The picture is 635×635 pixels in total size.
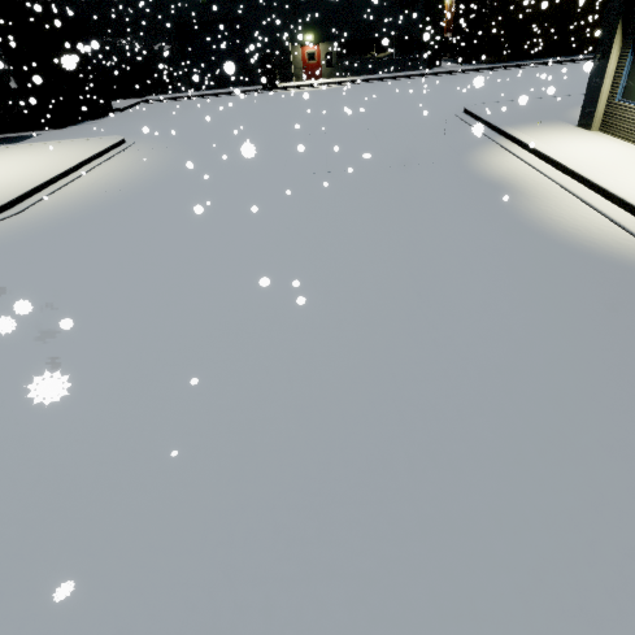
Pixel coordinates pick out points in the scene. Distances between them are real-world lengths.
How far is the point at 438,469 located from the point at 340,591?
1431 millimetres

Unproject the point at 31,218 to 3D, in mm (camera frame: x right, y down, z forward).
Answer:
(-7824, -2670, 11912)

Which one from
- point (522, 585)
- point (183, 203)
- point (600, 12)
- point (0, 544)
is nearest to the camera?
point (522, 585)

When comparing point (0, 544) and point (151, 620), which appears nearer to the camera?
point (151, 620)

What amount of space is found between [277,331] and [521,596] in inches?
169

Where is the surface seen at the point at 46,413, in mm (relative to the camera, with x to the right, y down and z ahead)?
(-3342, 1202, 5216)

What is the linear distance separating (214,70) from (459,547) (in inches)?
1547

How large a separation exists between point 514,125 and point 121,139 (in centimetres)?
1653

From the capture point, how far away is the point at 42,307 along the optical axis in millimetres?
7547

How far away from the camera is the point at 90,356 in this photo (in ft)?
20.1

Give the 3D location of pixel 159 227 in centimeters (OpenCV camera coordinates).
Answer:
(-381, -213, 1035)

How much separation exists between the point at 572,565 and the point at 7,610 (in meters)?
4.49

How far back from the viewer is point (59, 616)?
10.6 ft

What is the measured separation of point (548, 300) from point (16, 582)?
701 centimetres

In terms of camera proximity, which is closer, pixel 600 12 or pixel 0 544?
pixel 0 544

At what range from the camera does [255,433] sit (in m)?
4.56

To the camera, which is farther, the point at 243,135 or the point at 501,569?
the point at 243,135

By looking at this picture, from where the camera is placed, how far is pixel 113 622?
314 centimetres

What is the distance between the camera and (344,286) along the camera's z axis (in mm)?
7087

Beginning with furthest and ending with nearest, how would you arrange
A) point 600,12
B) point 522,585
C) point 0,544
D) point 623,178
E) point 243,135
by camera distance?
point 600,12 → point 243,135 → point 623,178 → point 0,544 → point 522,585

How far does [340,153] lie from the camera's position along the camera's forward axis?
14.8m

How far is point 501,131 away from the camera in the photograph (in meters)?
14.5

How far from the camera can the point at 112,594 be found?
3.31 meters
